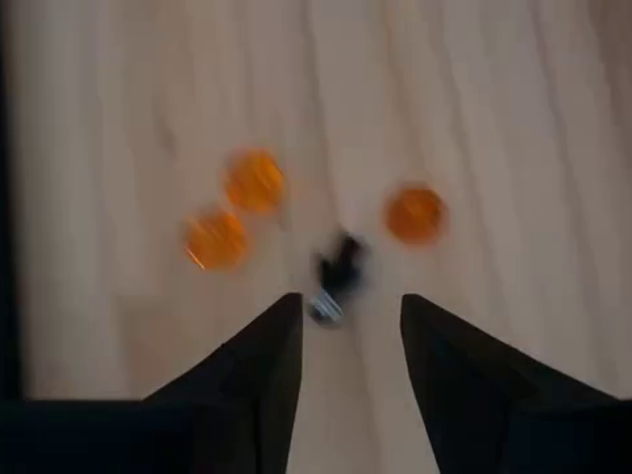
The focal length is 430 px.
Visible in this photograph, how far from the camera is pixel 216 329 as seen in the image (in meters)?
0.166

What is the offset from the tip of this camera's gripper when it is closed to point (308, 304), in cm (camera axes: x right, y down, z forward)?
(-1.5, 0.6, 5.6)

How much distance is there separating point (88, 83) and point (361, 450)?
18.6 centimetres

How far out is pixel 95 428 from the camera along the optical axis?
0.035m

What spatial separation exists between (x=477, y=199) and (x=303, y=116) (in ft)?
0.254

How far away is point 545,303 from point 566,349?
1.9cm

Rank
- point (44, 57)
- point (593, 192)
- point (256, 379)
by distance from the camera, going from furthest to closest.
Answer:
point (44, 57), point (593, 192), point (256, 379)

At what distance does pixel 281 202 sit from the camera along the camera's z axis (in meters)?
0.171

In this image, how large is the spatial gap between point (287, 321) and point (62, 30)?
0.180 m

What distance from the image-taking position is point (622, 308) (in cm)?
15.9

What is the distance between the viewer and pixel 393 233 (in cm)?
16.7

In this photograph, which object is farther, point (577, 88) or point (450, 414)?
point (577, 88)

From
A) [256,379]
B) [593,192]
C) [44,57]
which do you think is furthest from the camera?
[44,57]

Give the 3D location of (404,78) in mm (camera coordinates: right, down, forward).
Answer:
(37, -65, 175)

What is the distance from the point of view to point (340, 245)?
0.167 m

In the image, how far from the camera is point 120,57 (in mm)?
183

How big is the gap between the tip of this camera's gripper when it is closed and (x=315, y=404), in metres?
0.068

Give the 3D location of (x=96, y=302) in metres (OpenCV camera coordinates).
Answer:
(-0.087, 0.026, 0.170)

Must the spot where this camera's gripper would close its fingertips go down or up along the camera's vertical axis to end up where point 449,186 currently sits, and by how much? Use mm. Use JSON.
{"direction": "up", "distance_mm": 40}

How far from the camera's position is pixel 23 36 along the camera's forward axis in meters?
0.187

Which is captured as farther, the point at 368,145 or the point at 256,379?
the point at 368,145

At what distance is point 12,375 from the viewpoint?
0.163 meters

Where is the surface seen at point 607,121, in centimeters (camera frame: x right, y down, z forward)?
(11.7, -4.6, 16.8)

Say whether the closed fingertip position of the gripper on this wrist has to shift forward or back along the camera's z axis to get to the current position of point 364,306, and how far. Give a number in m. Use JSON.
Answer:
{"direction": "forward", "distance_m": 0.055}

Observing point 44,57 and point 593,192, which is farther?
point 44,57

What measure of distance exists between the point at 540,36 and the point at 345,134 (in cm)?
9.1

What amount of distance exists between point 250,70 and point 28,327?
0.137 meters
